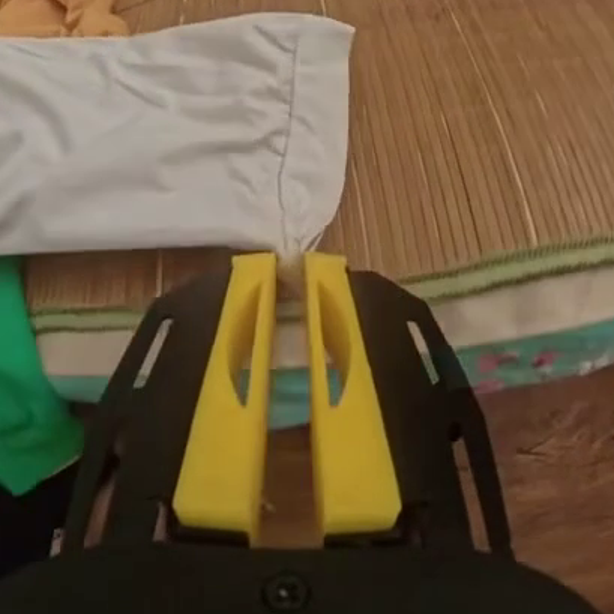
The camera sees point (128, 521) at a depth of 5.8 cm.
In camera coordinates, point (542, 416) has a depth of 63.3 cm.
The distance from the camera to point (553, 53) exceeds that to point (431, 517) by 14.5 cm.
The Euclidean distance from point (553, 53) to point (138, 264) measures 28.2 cm.
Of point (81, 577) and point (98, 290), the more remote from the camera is point (98, 290).
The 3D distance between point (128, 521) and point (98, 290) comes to 19.1 cm.
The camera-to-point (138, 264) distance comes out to 22.0 cm.
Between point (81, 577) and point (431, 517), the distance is 5.2 cm.
